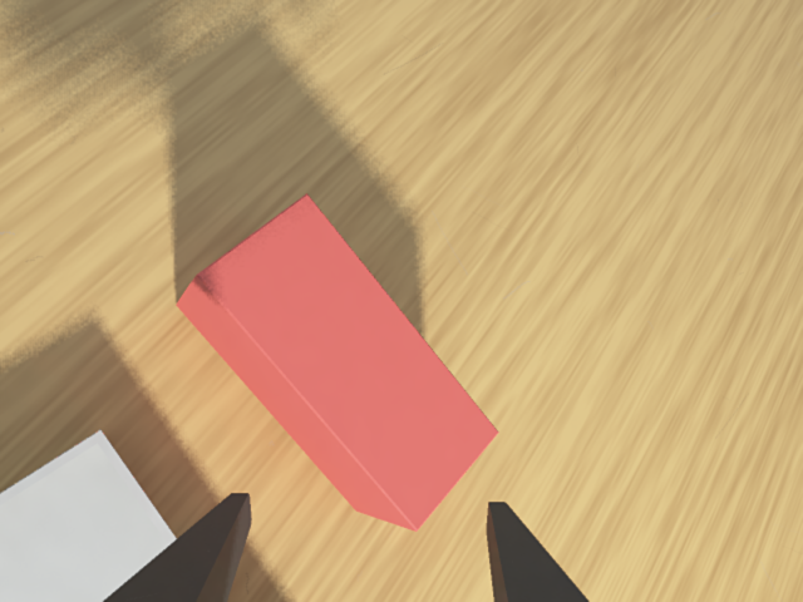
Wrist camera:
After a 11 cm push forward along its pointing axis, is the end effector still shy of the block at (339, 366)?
nope
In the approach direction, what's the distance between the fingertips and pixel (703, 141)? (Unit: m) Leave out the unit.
0.287
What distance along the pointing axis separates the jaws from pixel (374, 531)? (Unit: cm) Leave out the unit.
8.1
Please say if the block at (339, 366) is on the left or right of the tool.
left
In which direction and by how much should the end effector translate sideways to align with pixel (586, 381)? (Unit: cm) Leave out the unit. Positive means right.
+9.8
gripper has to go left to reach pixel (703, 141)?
nope
